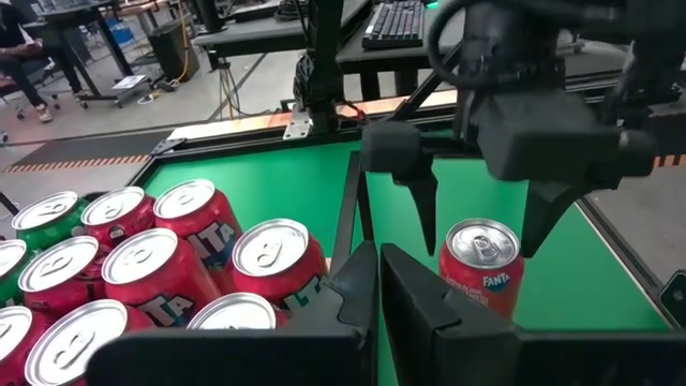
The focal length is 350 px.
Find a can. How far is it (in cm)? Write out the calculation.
Pixel: (480, 273)
Endpoints: (446, 236), (521, 281)
Apparent size = sqrt((521 - 446)^2 + (281 - 236)^2) = 87 px
Physical size ≈ 6.4 cm
Distance = focal length * physical size / apparent size = 350 * 6.4 / 87 = 25.7 cm
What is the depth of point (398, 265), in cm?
8.5
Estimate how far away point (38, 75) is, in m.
3.870
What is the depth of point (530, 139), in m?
0.165
